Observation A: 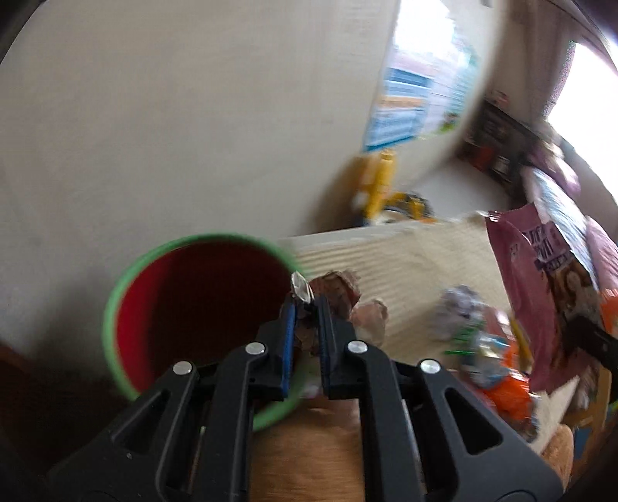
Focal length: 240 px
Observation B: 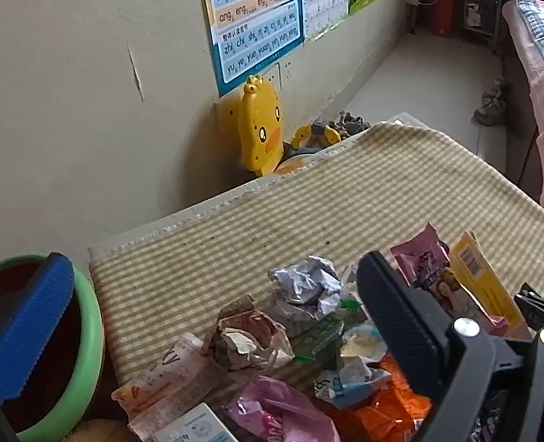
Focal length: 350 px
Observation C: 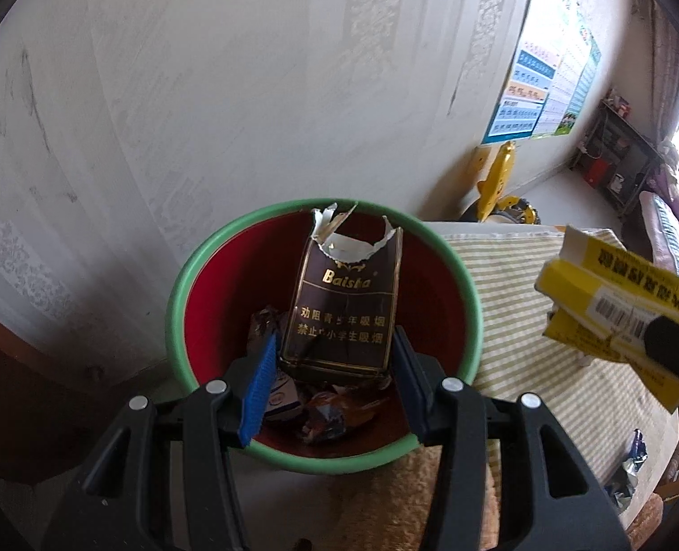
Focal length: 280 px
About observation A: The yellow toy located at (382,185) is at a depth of 70.5 cm.
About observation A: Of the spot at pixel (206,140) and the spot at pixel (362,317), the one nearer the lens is the spot at pixel (362,317).
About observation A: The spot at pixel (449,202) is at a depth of 134.8 cm.
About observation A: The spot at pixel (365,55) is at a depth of 39.7 cm.
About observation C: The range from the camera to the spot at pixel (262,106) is 25.5 cm.
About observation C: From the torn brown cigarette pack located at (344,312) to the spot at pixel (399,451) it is 10.7 cm.
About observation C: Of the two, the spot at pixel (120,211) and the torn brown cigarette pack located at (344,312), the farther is the spot at pixel (120,211).
